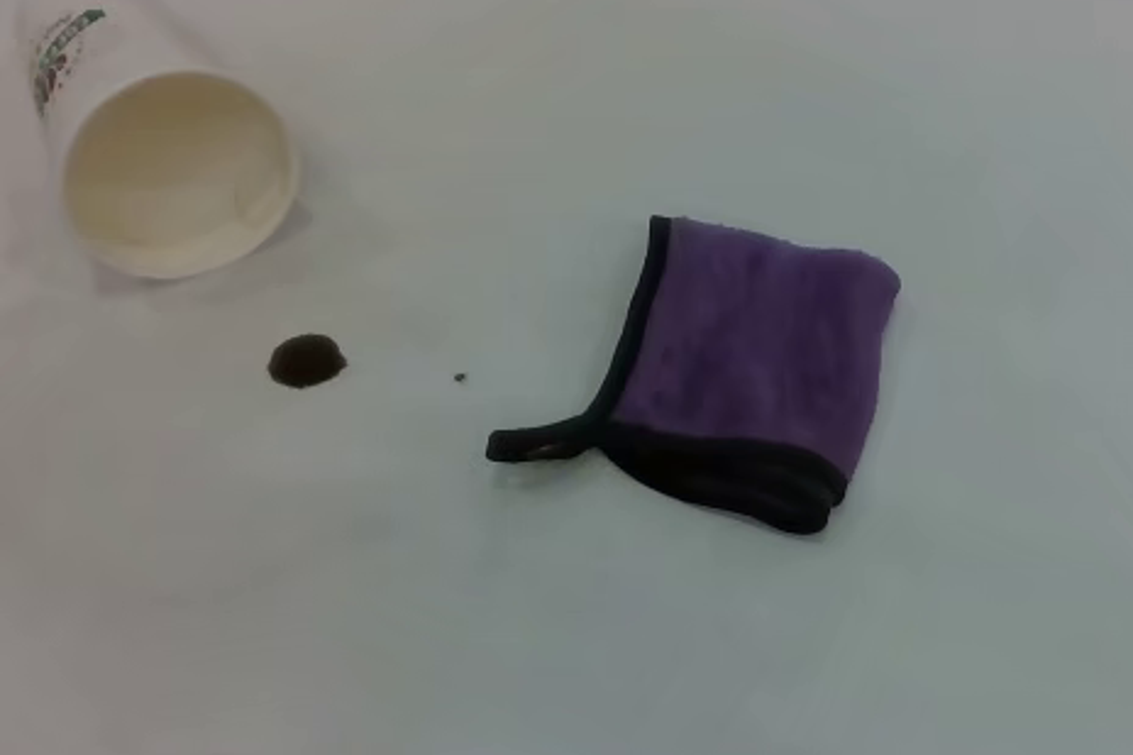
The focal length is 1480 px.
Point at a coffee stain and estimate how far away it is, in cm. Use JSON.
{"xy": [306, 362], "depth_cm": 57.6}
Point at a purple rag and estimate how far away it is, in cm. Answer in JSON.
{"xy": [745, 365], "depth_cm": 57.5}
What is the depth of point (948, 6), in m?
0.72
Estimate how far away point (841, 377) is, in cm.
57.8
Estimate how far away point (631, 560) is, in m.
0.54
